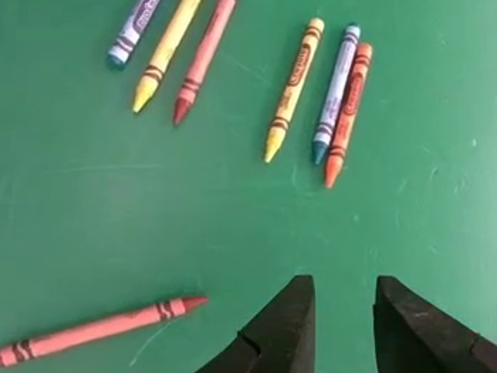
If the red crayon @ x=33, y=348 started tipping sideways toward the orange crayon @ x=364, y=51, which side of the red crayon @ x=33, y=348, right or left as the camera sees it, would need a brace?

right

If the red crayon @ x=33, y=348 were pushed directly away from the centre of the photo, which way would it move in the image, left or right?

left

